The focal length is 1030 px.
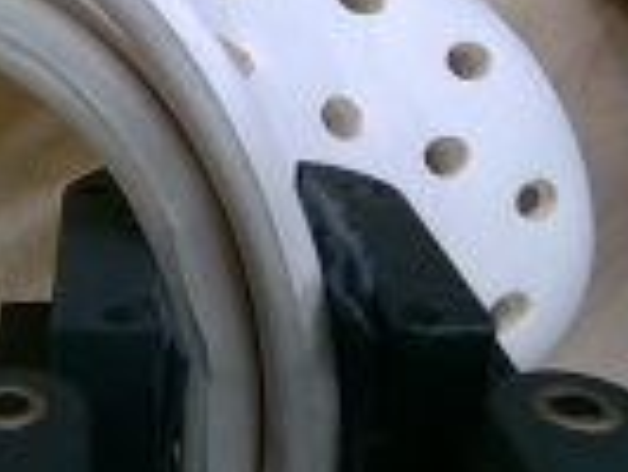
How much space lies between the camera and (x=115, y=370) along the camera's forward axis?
3.03 inches

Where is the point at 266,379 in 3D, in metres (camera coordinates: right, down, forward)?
(-0.004, 0.013, 0.091)

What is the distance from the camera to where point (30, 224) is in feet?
0.493

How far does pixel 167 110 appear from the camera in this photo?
90 millimetres

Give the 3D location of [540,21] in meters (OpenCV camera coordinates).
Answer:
(0.064, -0.063, 0.316)

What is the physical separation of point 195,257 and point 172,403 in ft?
0.044

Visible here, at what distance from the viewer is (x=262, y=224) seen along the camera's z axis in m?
0.089

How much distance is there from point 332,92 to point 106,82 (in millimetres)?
65

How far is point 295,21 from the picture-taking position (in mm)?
149

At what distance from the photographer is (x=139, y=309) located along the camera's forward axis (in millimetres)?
80

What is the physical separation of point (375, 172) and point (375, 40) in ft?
0.067

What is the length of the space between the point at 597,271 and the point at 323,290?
0.227 metres

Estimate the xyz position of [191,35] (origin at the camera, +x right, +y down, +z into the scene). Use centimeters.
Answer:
(-1.1, -1.7, 8.7)

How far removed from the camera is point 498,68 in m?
0.164

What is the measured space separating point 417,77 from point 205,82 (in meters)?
0.075

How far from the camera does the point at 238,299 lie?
0.299ft

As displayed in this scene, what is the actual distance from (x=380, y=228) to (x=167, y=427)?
0.091 feet

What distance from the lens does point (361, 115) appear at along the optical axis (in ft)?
0.496
